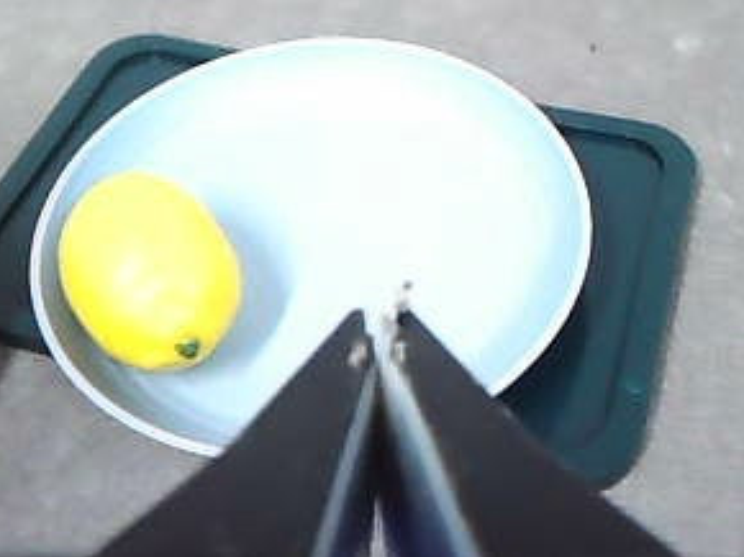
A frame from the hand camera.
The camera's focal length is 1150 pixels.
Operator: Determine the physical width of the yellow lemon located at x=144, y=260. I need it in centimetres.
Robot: about 6.7 cm
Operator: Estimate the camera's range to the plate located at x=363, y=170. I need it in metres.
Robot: about 0.457 m
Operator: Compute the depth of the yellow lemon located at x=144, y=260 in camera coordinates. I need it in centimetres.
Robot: about 37.0 cm
